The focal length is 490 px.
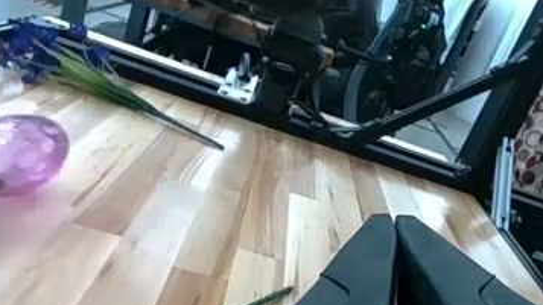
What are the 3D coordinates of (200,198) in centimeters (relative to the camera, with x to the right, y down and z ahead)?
(-6.9, 4.6, 51.0)

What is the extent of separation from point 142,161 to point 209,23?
55.60 inches

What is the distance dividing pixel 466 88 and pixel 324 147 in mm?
245

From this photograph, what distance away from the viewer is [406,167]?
31.58 inches

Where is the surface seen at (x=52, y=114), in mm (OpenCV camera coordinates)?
(-232, -41, 575)

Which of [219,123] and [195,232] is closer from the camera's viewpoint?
[195,232]

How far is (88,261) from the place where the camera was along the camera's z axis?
377mm

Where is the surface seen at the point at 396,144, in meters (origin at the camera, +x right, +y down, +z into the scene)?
(0.219, -0.013, 0.842)

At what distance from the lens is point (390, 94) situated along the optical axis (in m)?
2.134

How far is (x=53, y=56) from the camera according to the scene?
67.0cm

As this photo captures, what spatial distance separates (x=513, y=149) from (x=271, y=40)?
42.5 centimetres

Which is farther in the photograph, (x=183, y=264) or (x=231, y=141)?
(x=231, y=141)

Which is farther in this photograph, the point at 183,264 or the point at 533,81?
the point at 533,81

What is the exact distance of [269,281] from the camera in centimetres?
41.6

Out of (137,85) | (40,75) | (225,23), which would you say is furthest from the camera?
(225,23)

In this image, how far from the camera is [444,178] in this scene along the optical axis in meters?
0.805

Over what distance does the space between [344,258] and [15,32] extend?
69.0 cm

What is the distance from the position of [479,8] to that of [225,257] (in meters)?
4.484

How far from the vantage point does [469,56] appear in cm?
440.3

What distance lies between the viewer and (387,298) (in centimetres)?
6.7

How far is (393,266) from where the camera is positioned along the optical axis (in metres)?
0.077

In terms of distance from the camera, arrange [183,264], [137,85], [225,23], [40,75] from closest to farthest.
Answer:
[183,264] → [40,75] → [137,85] → [225,23]

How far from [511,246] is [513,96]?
24.4 centimetres
